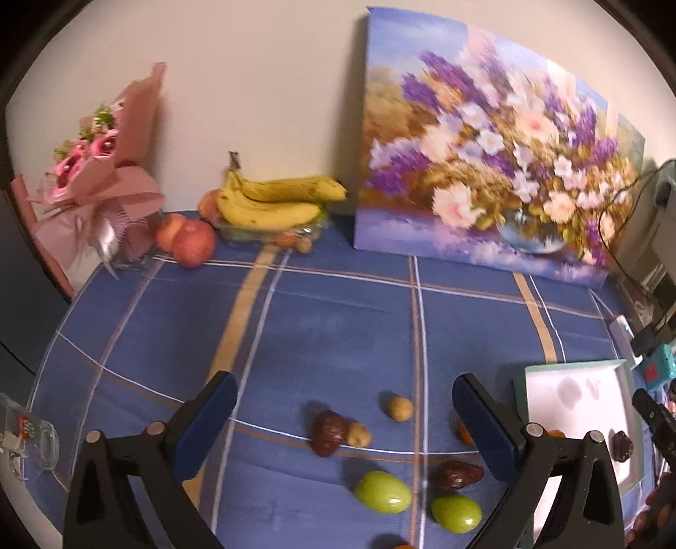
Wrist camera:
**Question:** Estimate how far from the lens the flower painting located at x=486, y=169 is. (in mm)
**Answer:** About 303 mm from the camera.

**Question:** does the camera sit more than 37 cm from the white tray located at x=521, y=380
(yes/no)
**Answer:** No.

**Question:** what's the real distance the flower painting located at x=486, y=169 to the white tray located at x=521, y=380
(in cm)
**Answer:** It's about 29.2 cm.

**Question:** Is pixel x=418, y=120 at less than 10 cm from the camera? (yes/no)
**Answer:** No.

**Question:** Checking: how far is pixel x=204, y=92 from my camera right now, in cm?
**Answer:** I'd say 30.0 cm.

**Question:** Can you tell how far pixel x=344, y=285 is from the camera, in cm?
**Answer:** Depth: 35.7 cm.

